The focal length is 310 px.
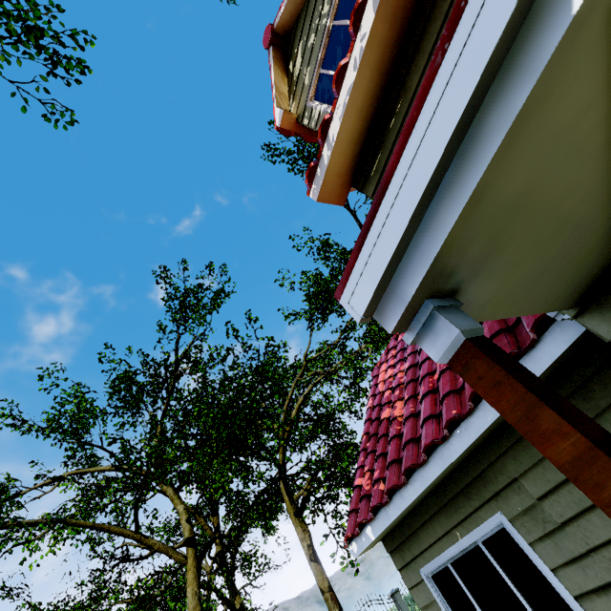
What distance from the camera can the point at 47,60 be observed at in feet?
24.5

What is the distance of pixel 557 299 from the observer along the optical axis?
77.4 inches

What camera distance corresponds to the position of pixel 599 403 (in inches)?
112

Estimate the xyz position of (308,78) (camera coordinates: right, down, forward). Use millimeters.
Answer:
(54, -3685, 4965)

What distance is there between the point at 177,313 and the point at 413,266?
59.2ft

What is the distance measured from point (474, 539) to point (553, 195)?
4582mm

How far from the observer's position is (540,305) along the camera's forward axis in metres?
1.88

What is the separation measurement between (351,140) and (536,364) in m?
3.21

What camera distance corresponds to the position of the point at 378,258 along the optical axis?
46.3 inches

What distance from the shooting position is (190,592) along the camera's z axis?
38.4 feet

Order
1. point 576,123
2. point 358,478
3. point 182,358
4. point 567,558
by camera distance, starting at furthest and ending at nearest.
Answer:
1. point 182,358
2. point 358,478
3. point 567,558
4. point 576,123

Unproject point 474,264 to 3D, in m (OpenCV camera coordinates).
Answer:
(0.66, -0.16, 1.20)

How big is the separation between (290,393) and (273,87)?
1401cm

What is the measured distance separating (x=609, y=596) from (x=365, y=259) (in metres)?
4.22

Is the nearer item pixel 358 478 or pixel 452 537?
pixel 452 537

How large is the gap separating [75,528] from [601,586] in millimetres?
16973

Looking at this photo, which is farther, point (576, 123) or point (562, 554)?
point (562, 554)

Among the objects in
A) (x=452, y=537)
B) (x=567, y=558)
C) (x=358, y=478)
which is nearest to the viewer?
(x=567, y=558)

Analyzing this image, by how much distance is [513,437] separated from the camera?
348 centimetres

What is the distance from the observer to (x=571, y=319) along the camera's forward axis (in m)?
2.30

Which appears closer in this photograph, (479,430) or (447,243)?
(447,243)

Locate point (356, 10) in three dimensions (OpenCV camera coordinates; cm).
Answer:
(56, -322, 334)

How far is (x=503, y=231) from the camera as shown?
115 centimetres
